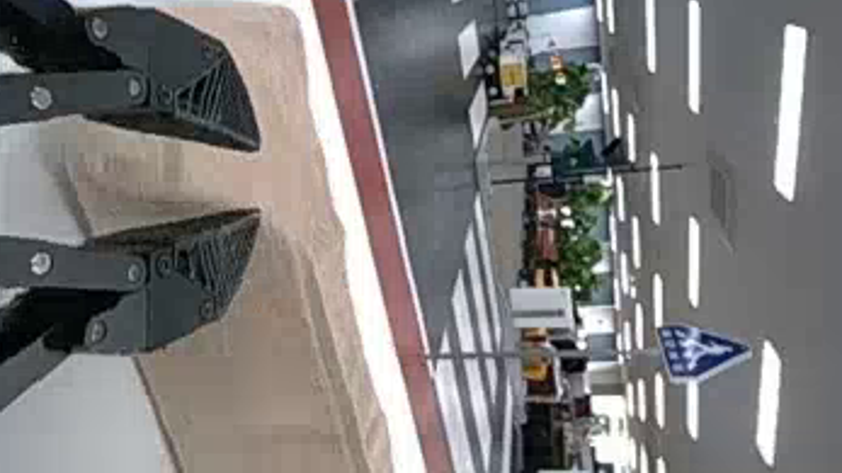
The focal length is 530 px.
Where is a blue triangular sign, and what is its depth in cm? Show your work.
Pixel: (700, 355)
Edges: (663, 354), (751, 354)
Apparent size = 751 - 663 = 88 px
Real size ~ 48.8 cm
Depth = focal length * real size / apparent size = 530 * 48.8 / 88 = 293.9 cm
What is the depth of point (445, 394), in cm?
412.8
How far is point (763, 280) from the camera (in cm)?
453.7
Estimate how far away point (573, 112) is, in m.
9.00
